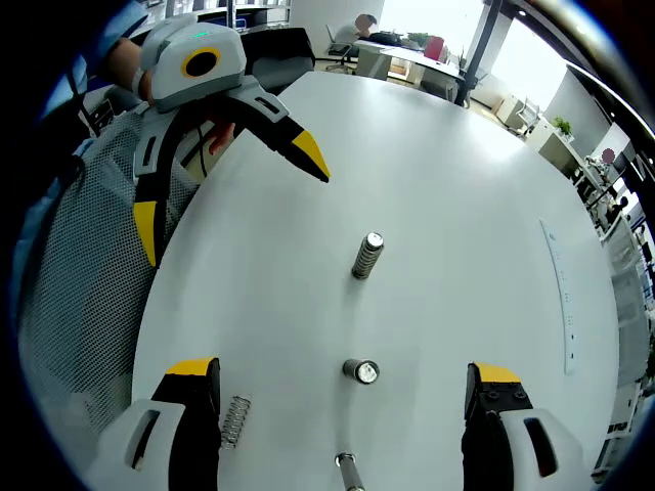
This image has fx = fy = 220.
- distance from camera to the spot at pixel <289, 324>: 175 mm.
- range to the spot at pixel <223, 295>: 178 mm.
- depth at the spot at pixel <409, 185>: 263 mm.
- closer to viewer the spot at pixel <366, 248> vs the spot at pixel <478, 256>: The spot at pixel <366, 248>.
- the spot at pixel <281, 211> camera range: 223 mm.
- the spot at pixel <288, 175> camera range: 248 mm.
